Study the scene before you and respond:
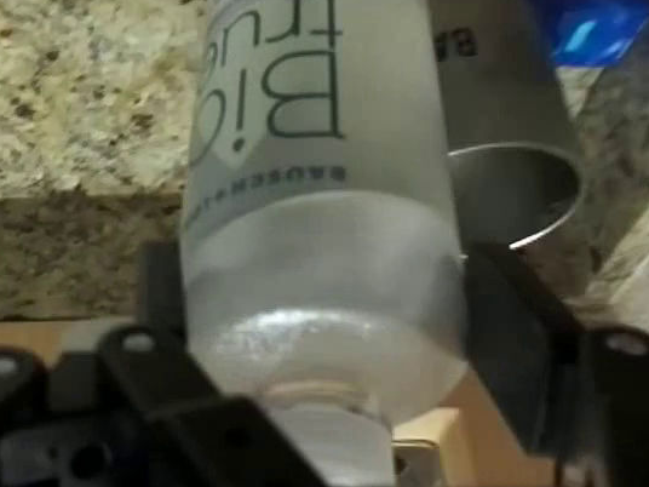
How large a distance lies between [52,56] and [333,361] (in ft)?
0.975

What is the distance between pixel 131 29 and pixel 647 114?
22.3 cm

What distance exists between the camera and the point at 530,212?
0.346 m

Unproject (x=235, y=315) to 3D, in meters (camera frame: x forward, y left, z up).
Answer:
(0.148, 0.015, -0.012)

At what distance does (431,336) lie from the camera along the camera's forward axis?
0.508 ft

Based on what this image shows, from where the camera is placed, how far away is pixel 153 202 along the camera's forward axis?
491 millimetres

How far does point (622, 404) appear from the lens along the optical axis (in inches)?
4.40

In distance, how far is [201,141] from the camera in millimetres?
180

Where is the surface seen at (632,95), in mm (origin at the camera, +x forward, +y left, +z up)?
(407, -130, 64)

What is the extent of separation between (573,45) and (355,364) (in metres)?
0.277

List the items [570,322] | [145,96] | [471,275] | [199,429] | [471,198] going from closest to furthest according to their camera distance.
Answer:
[199,429]
[570,322]
[471,275]
[471,198]
[145,96]

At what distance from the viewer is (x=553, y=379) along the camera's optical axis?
140 millimetres

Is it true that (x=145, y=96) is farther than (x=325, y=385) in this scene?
Yes

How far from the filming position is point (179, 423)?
9.7 centimetres

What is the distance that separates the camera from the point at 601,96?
433 mm

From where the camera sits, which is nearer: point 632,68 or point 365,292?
point 365,292

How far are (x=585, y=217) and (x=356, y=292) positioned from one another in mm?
322

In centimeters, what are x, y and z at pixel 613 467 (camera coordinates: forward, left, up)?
(10.0, -2.9, -2.3)

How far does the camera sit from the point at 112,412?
0.114 m

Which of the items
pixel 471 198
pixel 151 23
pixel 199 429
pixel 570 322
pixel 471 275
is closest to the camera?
pixel 199 429

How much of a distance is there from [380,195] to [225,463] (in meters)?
0.078

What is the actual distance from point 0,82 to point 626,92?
0.285m

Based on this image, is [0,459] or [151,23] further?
[151,23]
